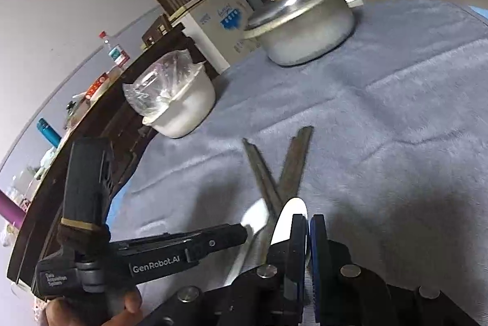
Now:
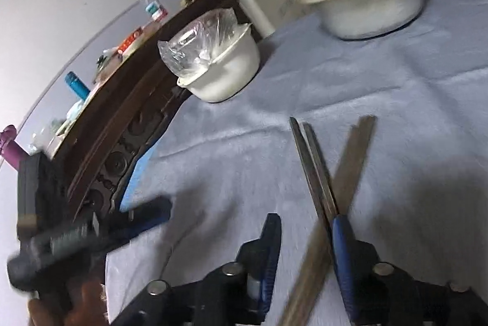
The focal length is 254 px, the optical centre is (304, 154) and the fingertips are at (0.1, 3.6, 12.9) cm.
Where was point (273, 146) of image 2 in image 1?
[230, 166]
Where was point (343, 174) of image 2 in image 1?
[286, 179]
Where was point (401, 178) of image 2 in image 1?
[335, 172]
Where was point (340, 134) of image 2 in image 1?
[283, 146]
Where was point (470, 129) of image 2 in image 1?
[394, 121]
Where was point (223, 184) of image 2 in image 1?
[190, 207]
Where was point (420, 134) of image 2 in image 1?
[349, 133]
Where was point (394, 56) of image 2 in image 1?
[328, 73]
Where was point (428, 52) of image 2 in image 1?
[358, 64]
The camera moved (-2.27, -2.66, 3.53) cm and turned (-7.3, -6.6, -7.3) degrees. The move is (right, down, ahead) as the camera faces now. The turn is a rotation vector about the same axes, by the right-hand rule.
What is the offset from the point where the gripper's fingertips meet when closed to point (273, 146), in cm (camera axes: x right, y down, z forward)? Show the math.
Same point in image 1: (230, 166)
Lens distortion: small
With the camera's turn undone = (230, 166) rotated by (7.3, 6.6, 7.3) degrees = (262, 126)
Disparity in y = 126 - 146 = -20 px
Pixels from centre = 126 - 154 = -28 px
Depth = (focal length · move down - pixels from centre · move ahead) / disparity = (254 · (-2.66) - (-28) · 3.53) / (-20) = (-675.64 - (-98.84)) / (-20) = -576.8 / (-20) = 28.8 cm
Right of the camera = (x - centre x) · depth / focal length = (273 - 304) · 28.8 / 254 = -3.5 cm
Down from the camera = (y - centre y) · depth / focal length = (146 - 154) · 28.8 / 254 = -0.9 cm
Offset = (right, down, depth) - fingertips = (-3.5, -0.9, 28.8) - (0.1, 3.6, 12.9) = (-3.6, -4.5, 15.9) cm
If I closed now, would that point be between the fingertips? no
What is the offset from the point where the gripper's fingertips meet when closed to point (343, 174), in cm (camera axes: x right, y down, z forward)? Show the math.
Same point in image 1: (286, 179)
Lens distortion: small
With the camera's turn undone = (286, 179) rotated by (7.3, 6.6, 7.3) degrees = (314, 146)
Disparity in x = 314 - 343 = -29 px
Pixels from centre = 314 - 304 = 10 px
Depth = (focal length · move right - pixels from centre · move ahead) / disparity = (254 · (-2.27) - 10 · 3.53) / (-29) = (-576.58 - 35.3) / (-29) = -611.88 / (-29) = 21.1 cm
Right of the camera = (x - centre x) · depth / focal length = (343 - 304) · 21.1 / 254 = 3.2 cm
Down from the camera = (y - centre y) · depth / focal length = (174 - 154) · 21.1 / 254 = 1.7 cm
Offset = (right, down, depth) - fingertips = (3.2, 1.7, 21.1) - (0.1, 3.6, 12.9) = (3.1, -1.9, 8.2) cm
If I closed now, would that point be between the fingertips? no
